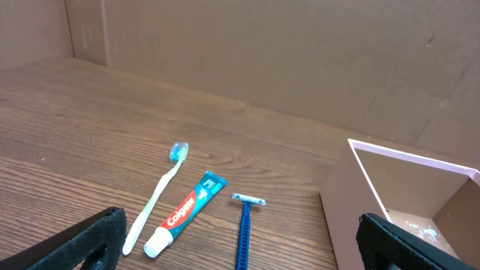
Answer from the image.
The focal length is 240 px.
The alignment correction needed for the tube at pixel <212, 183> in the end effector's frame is 0.038 metres left and 0.135 metres down.
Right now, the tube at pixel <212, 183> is 0.247 metres from the gripper tips.
